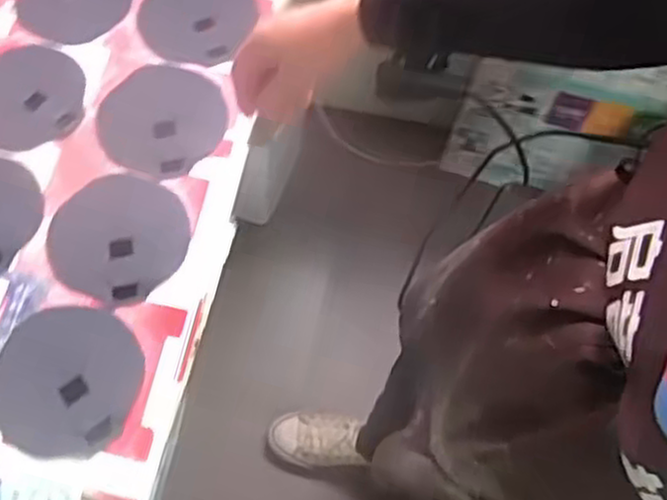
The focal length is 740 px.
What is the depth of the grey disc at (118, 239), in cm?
80.2
